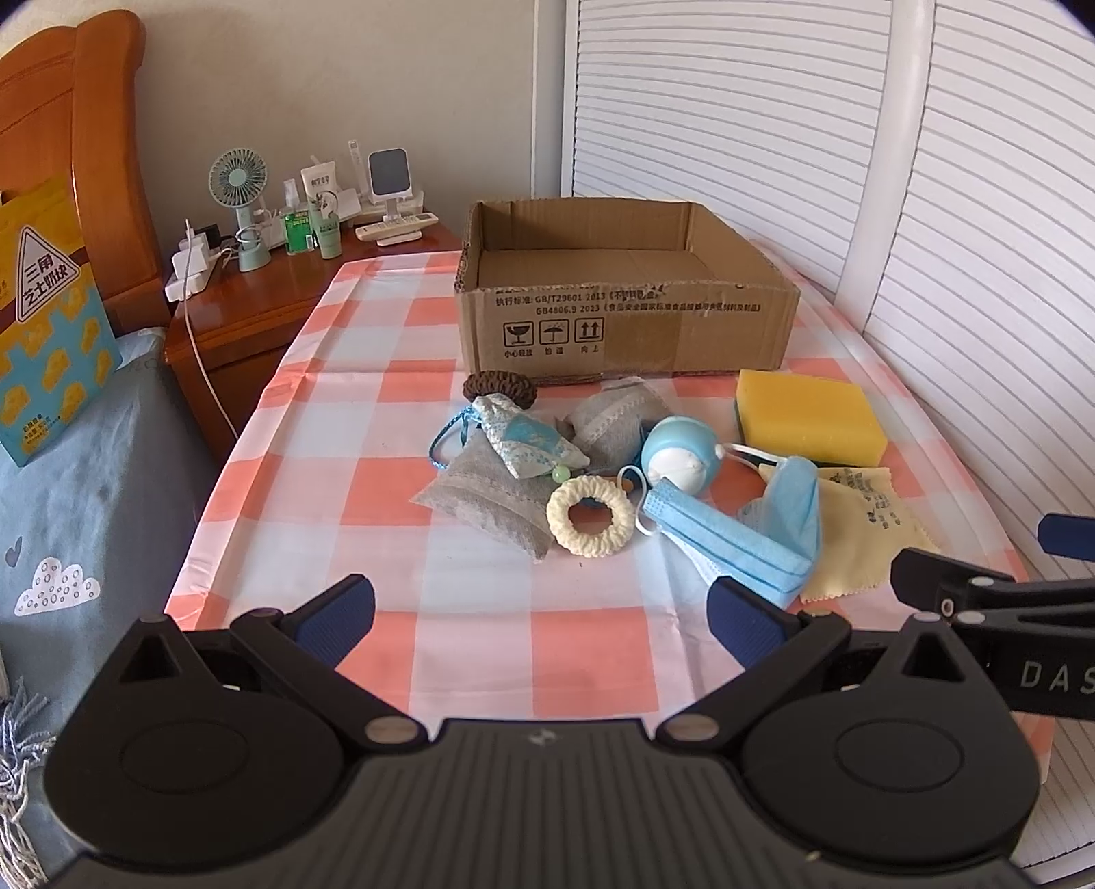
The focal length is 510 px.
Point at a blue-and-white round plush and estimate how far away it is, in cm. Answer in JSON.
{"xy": [682, 448], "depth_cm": 26.8}
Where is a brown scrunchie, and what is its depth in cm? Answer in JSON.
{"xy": [511, 383], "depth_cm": 31.9}
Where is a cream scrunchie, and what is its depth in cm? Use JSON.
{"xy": [610, 541], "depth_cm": 25.9}
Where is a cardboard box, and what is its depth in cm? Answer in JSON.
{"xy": [568, 288], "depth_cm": 31.9}
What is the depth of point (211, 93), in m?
0.60
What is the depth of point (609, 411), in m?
0.31
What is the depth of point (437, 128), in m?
0.88
